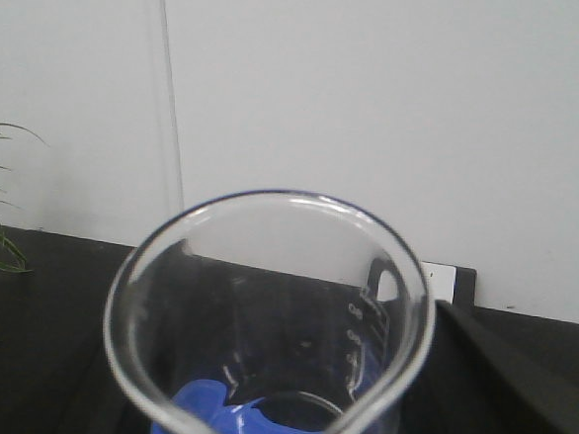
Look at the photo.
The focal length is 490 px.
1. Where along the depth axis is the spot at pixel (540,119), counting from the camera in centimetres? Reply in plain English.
From the viewpoint of this photo, the spot at pixel (540,119) is 71.7cm away.
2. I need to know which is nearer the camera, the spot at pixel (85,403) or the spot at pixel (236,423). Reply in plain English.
Between the spot at pixel (236,423) and the spot at pixel (85,403), the nearer to the camera turns out to be the spot at pixel (85,403).
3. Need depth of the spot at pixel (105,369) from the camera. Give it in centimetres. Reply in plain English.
The spot at pixel (105,369) has a depth from the camera of 8.8cm.
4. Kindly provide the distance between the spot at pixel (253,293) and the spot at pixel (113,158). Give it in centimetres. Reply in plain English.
The segment joining the spot at pixel (253,293) and the spot at pixel (113,158) has a length of 98.5cm.
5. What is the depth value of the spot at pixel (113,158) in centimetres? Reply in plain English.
Looking through the camera, the spot at pixel (113,158) is about 102.6cm away.
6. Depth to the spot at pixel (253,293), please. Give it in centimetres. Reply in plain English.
Relative to the camera, the spot at pixel (253,293) sits at a depth of 12.2cm.
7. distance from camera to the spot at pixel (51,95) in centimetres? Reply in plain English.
The spot at pixel (51,95) sits 102.6cm from the camera.
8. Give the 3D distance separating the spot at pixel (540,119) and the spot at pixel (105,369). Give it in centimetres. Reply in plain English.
Straight-line distance, the spot at pixel (540,119) to the spot at pixel (105,369): 76.4cm.
